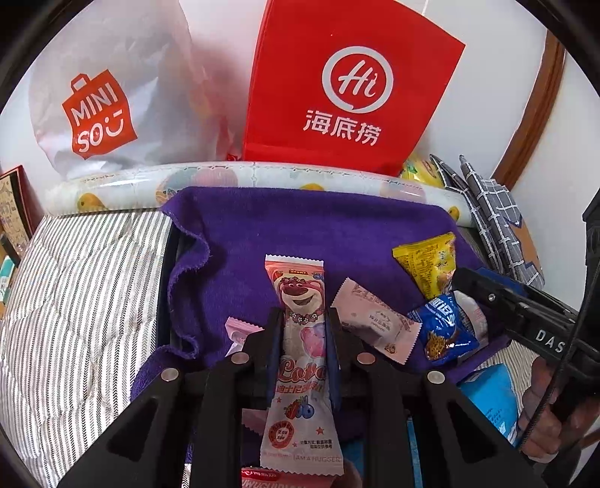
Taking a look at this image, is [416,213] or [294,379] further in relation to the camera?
[416,213]

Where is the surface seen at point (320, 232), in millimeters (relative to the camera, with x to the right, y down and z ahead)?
(16, -24, 236)

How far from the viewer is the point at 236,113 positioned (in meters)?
0.291

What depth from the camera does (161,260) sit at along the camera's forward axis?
17.7cm

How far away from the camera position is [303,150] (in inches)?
10.24

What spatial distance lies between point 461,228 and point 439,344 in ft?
0.944

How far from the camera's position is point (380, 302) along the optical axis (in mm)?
180

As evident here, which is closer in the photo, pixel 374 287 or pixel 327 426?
pixel 327 426

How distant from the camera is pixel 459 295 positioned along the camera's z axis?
0.635 ft

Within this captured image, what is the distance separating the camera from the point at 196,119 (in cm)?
19.5

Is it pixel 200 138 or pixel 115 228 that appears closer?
pixel 115 228

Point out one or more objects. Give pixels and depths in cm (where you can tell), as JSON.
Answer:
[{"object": "fruit-print roll", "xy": [240, 180], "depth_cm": 20.5}, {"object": "white Miniso plastic bag", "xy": [105, 105]}, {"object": "yellow packet", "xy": [428, 262], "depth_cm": 19.8}, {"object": "blue snack packet", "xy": [443, 330], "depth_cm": 16.7}, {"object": "red paper bag", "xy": [348, 82], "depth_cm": 19.7}, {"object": "long pink bear-print snack bar", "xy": [300, 296], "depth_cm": 11.9}]

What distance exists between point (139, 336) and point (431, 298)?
0.843 ft

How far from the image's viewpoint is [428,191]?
29.2 cm

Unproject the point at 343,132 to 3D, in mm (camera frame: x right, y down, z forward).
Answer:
(47, -148, 247)

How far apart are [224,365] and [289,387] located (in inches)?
1.40

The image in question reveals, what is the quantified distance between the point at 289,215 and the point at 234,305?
106 mm

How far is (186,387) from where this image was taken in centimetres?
6.3
